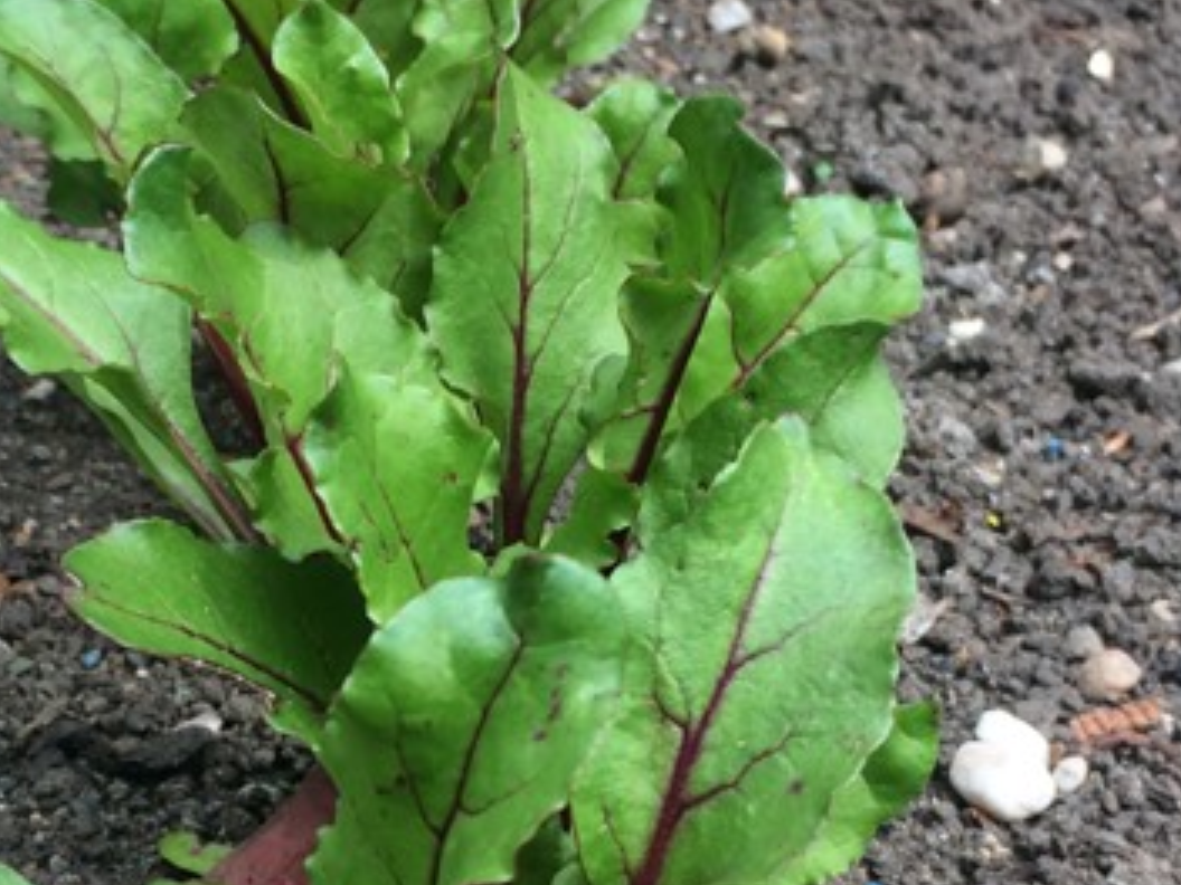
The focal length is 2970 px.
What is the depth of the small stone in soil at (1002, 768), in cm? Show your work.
Edges: (962, 741), (1054, 803)
Actual span ≈ 2.2 cm
Apparent span = √((1054 - 962)² + (803 - 741)²) = 111 px
Distance from the camera = focal length · actual span / apparent span = 2970 · 2.2 / 111 = 58.9 cm
